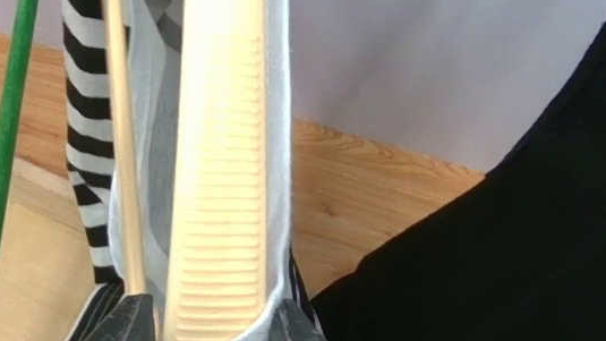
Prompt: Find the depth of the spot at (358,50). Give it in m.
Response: roughly 0.621 meters

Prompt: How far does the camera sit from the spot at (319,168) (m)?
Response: roughly 0.678 meters

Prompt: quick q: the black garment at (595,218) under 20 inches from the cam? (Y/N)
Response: Y

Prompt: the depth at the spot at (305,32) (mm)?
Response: roughly 616 millimeters

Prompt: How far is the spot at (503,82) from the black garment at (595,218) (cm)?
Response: roughly 37.0 centimeters

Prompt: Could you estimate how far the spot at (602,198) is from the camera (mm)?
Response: roughly 262 millimeters

